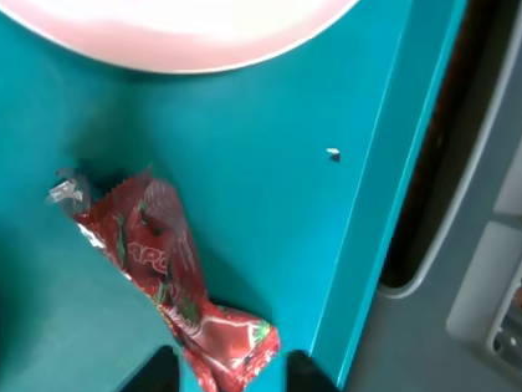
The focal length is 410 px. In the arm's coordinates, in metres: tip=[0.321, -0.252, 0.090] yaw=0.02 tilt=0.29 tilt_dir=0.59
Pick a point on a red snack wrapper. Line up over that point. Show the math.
Red snack wrapper: at (170, 279)
Spot straight below the gripper: (188, 258)
Offset right in the image ≈ -0.009 m
Offset up in the image ≈ 0.002 m
Image right, in the arm's axes = (cos(yaw), sin(yaw)) = (cos(0.02), sin(0.02)) = (1.000, 0.020)
Image up, in the arm's axes = (-sin(yaw), cos(yaw)) = (-0.020, 1.000)
Move = offset right × image right + offset up × image up = -0.009 × (1.000, 0.020) + 0.002 × (-0.020, 1.000) = (-0.009, 0.002) m
New position = tip + move = (0.321, -0.252) + (-0.009, 0.002) = (0.312, -0.250) m
Distance to move = √((-0.009)² + 0.002²) = 0.009 m
Lined up before the move (within 0.02 m)? 0.009 < 0.02, so yes
